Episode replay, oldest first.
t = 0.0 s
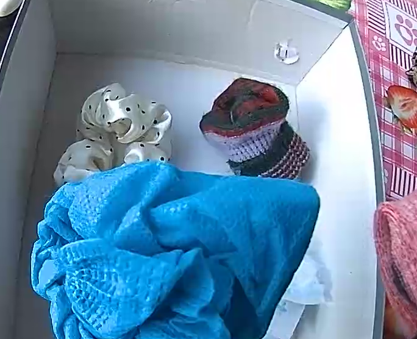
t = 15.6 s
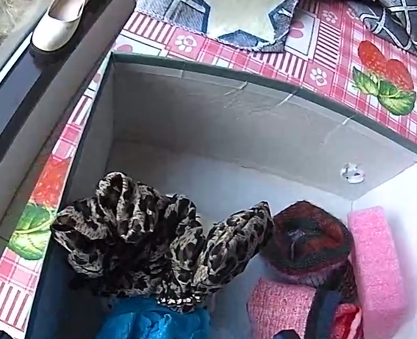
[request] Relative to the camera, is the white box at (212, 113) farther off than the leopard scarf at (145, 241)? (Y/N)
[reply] Y
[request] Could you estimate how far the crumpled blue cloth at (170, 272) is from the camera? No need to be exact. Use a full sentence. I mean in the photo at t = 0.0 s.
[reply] Relative to the camera, the crumpled blue cloth at (170, 272) sits at a depth of 8 cm.
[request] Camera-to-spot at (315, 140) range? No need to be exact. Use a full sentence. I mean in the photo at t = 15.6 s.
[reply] The spot at (315, 140) appears at a camera distance of 23 cm.
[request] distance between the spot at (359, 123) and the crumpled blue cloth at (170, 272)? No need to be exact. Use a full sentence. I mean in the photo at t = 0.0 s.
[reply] In the real scene, the spot at (359, 123) and the crumpled blue cloth at (170, 272) are separated by 18 cm, point to point.
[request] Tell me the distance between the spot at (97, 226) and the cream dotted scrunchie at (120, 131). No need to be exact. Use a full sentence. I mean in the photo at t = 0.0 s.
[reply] Taking depth into account, the spot at (97, 226) and the cream dotted scrunchie at (120, 131) are 14 cm apart.
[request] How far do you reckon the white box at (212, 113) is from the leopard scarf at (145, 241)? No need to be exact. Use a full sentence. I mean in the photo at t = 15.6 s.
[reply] The vector from the white box at (212, 113) to the leopard scarf at (145, 241) has a length of 10 cm.
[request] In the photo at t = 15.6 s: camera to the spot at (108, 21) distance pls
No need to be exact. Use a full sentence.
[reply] Along the camera's viewing axis, the spot at (108, 21) is 77 cm out.
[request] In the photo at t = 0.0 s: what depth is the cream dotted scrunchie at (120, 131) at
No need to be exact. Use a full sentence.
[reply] From the look of it, the cream dotted scrunchie at (120, 131) is 22 cm from the camera.
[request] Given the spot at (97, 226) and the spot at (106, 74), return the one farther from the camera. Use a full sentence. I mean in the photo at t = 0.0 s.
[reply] Of the spot at (97, 226) and the spot at (106, 74), the camera is farther from the spot at (106, 74).
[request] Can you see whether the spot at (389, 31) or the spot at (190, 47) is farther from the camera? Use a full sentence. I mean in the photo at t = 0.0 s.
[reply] Between the spot at (389, 31) and the spot at (190, 47), the more distant from the lens is the spot at (389, 31).
